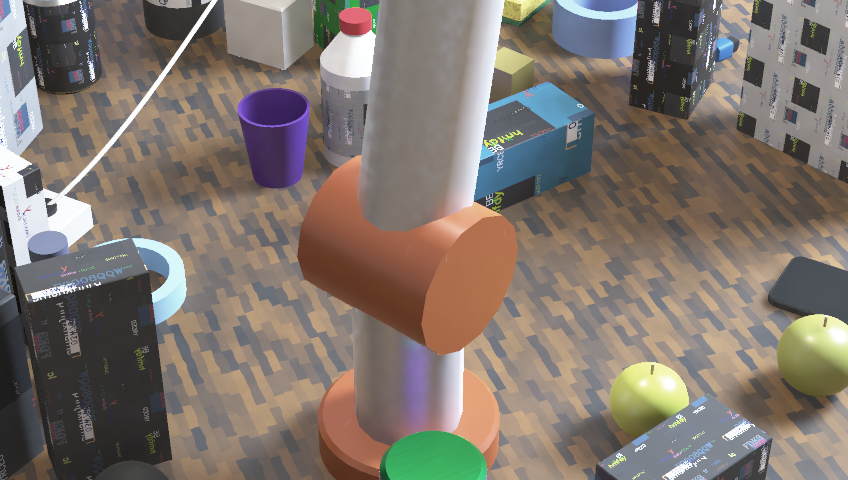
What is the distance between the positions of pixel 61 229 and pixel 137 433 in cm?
29.6

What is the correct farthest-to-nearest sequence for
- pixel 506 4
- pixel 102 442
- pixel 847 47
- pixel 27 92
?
pixel 506 4, pixel 27 92, pixel 847 47, pixel 102 442

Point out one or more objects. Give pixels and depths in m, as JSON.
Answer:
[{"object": "cup", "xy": [275, 135], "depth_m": 1.547}, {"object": "plug", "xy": [726, 48], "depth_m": 1.772}]

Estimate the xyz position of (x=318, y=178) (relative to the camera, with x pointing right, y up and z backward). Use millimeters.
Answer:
(-102, 59, -1608)

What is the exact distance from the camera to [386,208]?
3.755 feet

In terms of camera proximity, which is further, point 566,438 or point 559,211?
point 559,211

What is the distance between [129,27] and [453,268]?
2.674 feet

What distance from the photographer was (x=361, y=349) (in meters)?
1.229

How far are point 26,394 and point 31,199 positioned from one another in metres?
0.165

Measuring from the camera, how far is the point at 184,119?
1.690m

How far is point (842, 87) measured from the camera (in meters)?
1.555

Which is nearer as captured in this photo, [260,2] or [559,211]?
[559,211]

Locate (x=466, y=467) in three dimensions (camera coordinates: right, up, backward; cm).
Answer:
(2.9, -15.6, -114.2)

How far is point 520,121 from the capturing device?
156.3cm

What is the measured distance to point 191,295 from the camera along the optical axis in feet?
4.805

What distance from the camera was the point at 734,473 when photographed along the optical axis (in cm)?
121.9

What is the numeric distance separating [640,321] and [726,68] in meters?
0.439

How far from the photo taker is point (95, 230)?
154.0cm
